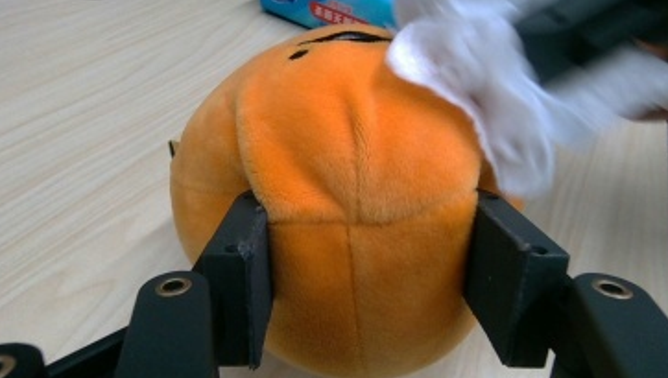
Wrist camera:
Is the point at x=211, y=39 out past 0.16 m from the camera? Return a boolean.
True
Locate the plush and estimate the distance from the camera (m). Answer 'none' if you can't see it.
x=355, y=177, 0.081 m
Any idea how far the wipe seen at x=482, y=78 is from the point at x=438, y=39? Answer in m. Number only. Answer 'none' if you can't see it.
0.014
